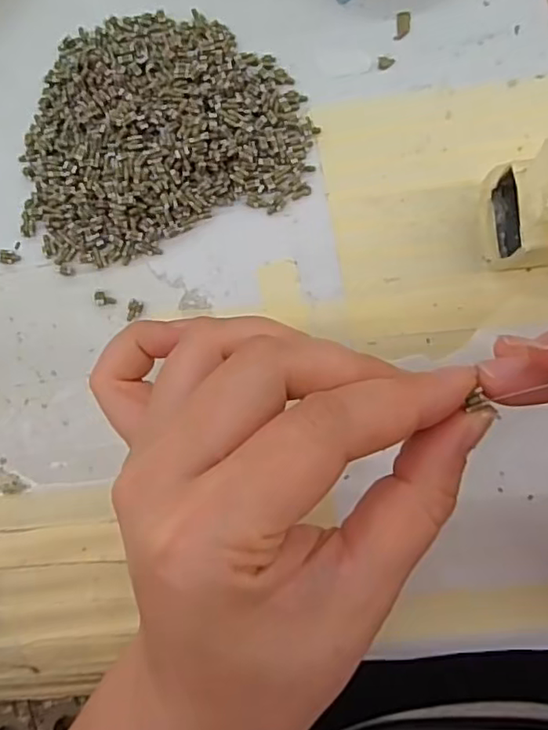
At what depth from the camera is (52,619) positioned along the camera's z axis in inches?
8.92

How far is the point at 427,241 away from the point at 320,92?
0.071 metres

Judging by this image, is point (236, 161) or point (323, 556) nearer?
point (323, 556)

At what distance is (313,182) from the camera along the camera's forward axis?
0.766 feet

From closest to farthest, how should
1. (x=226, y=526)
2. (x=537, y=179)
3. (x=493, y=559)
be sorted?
(x=226, y=526) → (x=537, y=179) → (x=493, y=559)

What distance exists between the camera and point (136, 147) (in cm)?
23.0

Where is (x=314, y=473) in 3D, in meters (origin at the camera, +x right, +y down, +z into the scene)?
(0.008, 0.023, 0.138)

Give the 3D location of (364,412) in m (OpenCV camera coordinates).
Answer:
(0.020, 0.010, 0.143)

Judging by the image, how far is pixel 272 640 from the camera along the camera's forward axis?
0.148 m

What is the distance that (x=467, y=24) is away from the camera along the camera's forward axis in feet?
0.767

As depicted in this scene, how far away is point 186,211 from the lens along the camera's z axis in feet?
0.758

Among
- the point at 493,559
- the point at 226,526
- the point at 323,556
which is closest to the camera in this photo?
the point at 226,526

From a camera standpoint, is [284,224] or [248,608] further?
[284,224]

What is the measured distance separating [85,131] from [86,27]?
0.047 metres

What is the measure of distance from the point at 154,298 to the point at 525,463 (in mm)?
146

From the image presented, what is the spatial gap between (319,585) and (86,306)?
14.0cm

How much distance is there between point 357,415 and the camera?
142mm

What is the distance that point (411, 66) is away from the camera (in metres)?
0.234

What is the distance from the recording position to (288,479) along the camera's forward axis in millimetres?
137

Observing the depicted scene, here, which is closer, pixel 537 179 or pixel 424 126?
pixel 537 179

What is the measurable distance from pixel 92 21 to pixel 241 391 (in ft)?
0.603

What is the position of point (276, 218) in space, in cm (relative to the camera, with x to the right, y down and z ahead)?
(0.0, -5.7, 23.4)

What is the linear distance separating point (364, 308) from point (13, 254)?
0.455ft
